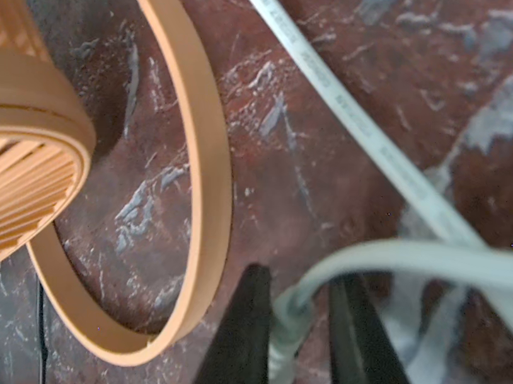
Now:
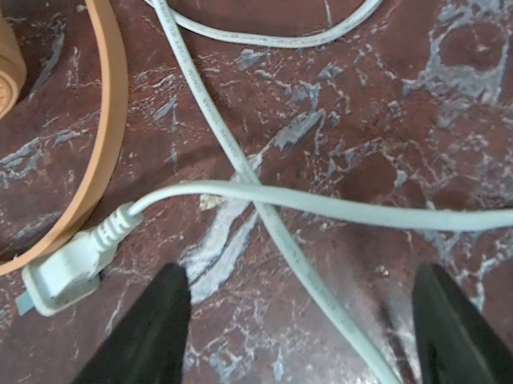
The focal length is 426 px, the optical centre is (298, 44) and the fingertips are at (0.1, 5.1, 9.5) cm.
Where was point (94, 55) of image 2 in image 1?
[165, 63]
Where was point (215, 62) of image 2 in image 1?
[326, 24]
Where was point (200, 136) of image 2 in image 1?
[332, 149]
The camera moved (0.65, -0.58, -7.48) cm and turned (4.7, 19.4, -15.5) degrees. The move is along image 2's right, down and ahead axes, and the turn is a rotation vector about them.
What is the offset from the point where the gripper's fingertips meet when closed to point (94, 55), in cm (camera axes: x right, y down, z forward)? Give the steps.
Same point in image 1: (165, 63)
Lens distortion: small
Without the rotation = (165, 63) rotated by (-4.7, -19.4, 15.5) degrees = (-25, 39)
Shift in x = -25 − 94 = -119 px
Pixels from centre = -25 − 298 = -323 px
Depth = (focal length × move right − pixels from centre × move ahead) ÷ shift = (426 × 0.65 − (-323) × (-7.48)) ÷ (-119) = (276.9 − 2416.04) ÷ (-119) = -2139.14 ÷ (-119) = 18.0 cm
Right of the camera = (x − centre x) × depth ÷ focal length = (94 − 298) × 18.0 ÷ 426 = -8.6 cm
Down from the camera = (y − centre y) × depth ÷ focal length = (55 − 44) × 18.0 ÷ 426 = 0.5 cm
From the fingertips = (right, down, depth) − fingertips = (-8.6, 0.5, 18.0) − (0.1, 5.1, 9.5) = (-8.7, -4.6, 8.5) cm
Would closing now pinch that exact spot? no
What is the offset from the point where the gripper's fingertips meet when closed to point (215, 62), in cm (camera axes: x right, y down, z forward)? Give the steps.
Same point in image 1: (326, 24)
Lens distortion: small
Without the rotation = (326, 24) rotated by (-4.7, -19.4, 15.5) degrees = (180, 47)
Shift in x = 180 − 215 = -35 px
Pixels from centre = 180 − 298 = -118 px
Depth = (focal length × move right − pixels from centre × move ahead) ÷ shift = (426 × 0.65 − (-118) × (-7.48)) ÷ (-35) = (276.9 − 882.64) ÷ (-35) = -605.74 ÷ (-35) = 17.3 cm
Right of the camera = (x − centre x) × depth ÷ focal length = (215 − 298) × 17.3 ÷ 426 = -3.4 cm
Down from the camera = (y − centre y) × depth ÷ focal length = (62 − 44) × 17.3 ÷ 426 = 0.7 cm
From the fingertips = (right, down, depth) − fingertips = (-3.4, 0.7, 17.3) − (0.1, 5.1, 9.5) = (-3.5, -4.4, 7.8) cm
Would closing now pinch that exact spot? no
